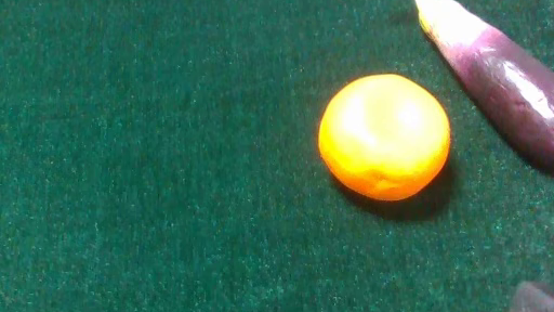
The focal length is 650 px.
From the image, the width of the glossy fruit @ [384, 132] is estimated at 7.4 cm.
